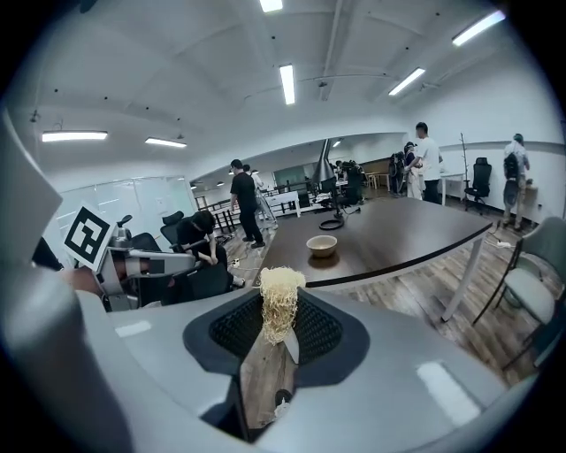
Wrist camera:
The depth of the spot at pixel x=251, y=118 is 3.1 m.
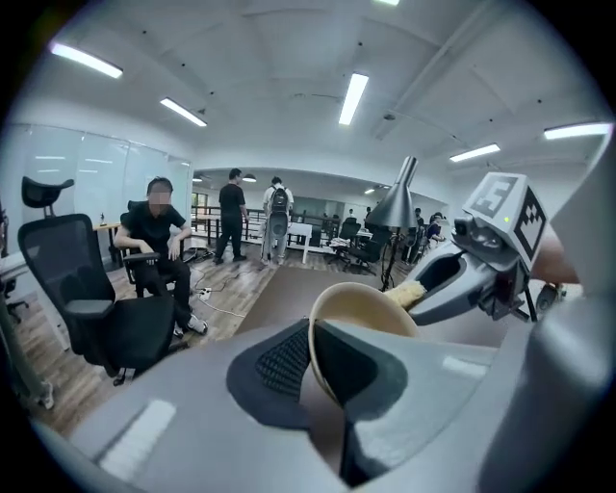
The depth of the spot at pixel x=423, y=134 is 2.3 m.
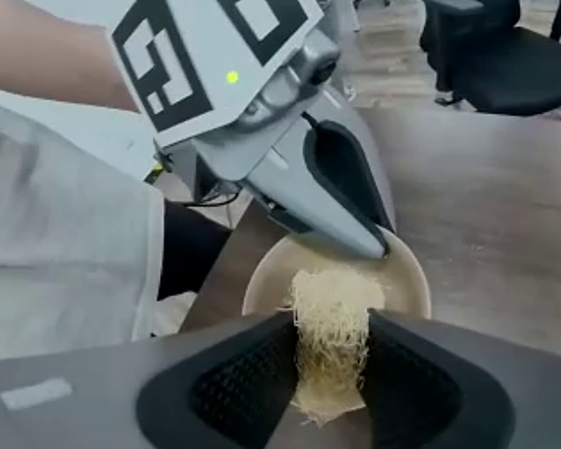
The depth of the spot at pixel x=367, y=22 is 2.0 m.
